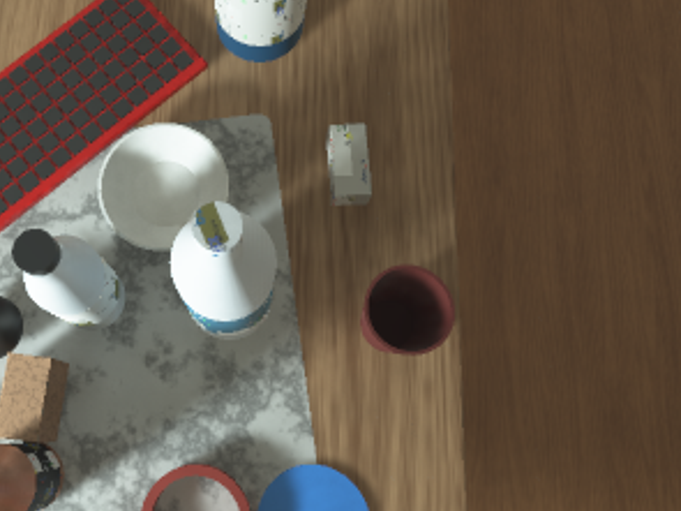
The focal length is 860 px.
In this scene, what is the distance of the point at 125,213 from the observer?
0.790 m

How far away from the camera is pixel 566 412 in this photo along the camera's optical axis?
1.669m

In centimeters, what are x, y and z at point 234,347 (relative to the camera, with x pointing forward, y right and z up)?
(79.0, -9.6, -8.3)

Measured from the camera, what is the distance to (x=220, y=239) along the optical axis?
50.2 centimetres

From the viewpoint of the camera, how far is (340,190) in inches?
31.10

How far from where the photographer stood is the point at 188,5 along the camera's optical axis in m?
0.848

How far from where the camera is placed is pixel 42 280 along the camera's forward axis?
0.590 m

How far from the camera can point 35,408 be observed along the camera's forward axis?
2.268 feet

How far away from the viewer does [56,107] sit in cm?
80.0

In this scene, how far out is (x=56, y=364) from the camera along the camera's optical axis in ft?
2.362
